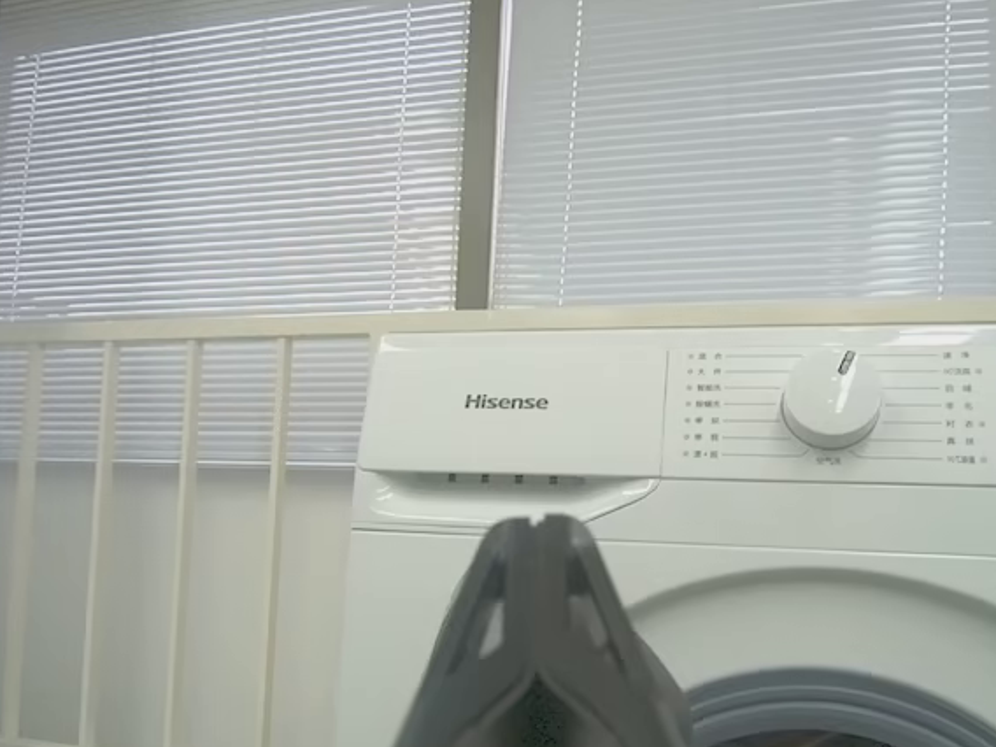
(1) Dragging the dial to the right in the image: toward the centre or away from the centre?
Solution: Away from the centre.
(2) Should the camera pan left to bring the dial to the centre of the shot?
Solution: No.
